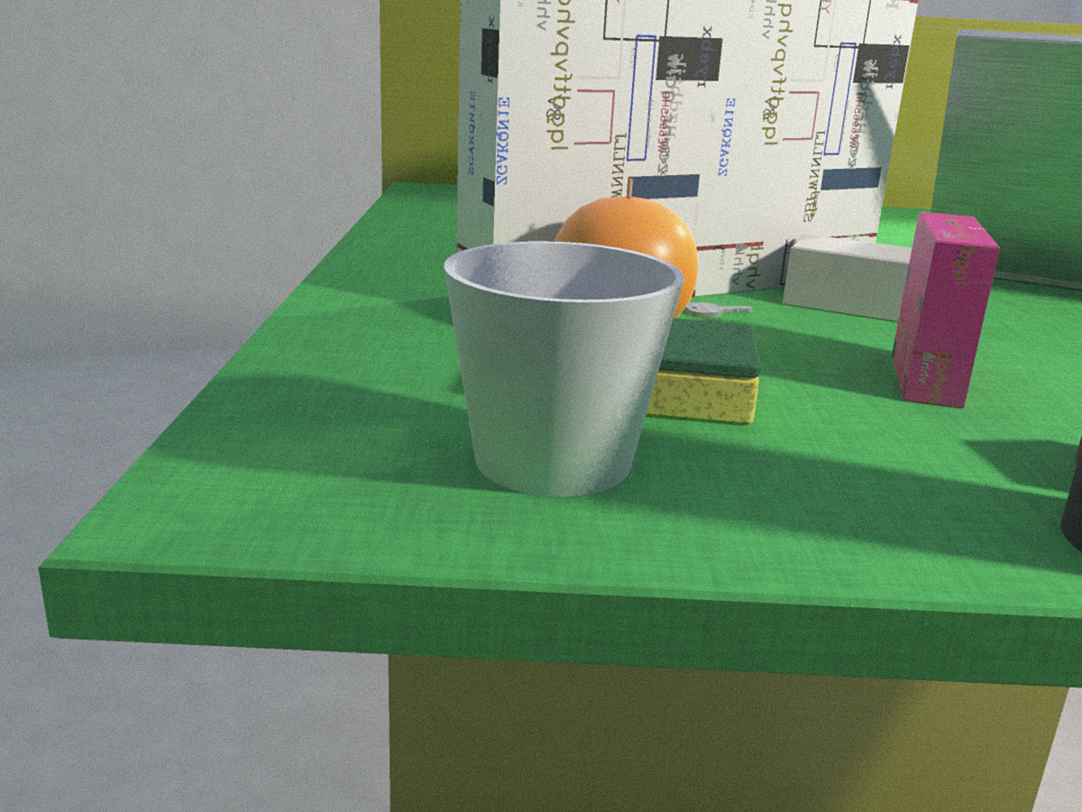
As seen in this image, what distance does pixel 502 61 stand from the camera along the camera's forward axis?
51.9 centimetres

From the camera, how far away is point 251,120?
2.76m

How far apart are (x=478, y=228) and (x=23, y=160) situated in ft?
8.20

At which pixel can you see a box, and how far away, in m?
(943,309), 0.458 m

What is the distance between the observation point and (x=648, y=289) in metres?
0.39

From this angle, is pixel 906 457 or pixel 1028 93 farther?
pixel 1028 93

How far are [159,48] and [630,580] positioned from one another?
2720mm

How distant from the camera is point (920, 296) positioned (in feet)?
1.54

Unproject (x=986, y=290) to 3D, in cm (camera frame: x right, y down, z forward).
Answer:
(20.3, -5.3, 45.0)

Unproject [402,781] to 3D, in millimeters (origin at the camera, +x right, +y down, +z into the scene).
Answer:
(-177, 479, 1262)

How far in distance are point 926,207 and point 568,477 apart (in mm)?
753

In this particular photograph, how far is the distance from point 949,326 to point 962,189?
0.26 meters

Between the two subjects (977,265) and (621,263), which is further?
(977,265)

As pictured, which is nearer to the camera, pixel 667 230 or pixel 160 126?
pixel 667 230

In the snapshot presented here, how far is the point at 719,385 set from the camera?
1.424 ft

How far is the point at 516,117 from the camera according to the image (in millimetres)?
534

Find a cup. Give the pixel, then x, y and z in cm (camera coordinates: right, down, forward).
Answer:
(559, 358), at (0.6, -1.6, 33.8)

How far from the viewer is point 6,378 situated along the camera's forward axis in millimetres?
2659

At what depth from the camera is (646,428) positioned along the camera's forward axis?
0.43 m
